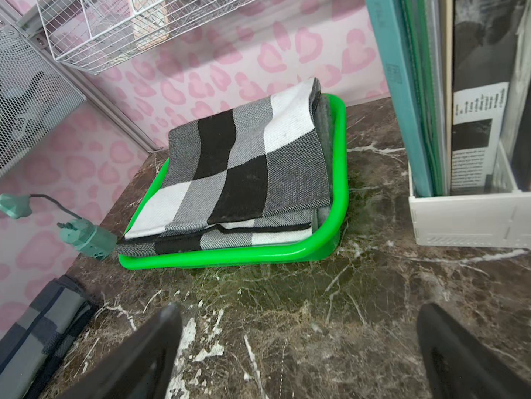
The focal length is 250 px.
Measured from the fingertips, the green basket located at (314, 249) is 15.8 centimetres away.
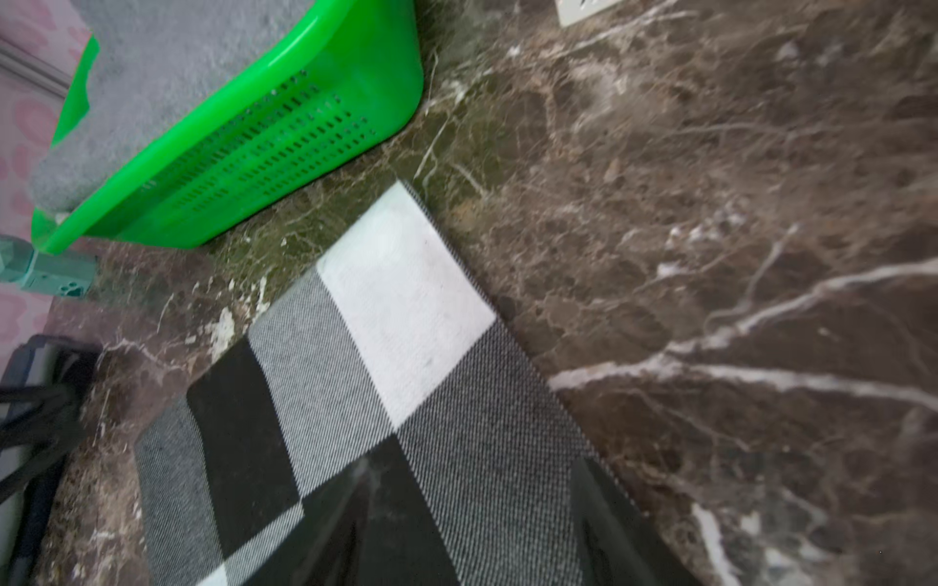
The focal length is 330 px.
Measured from the fingertips, the green basket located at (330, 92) is 20.0 centimetres away.
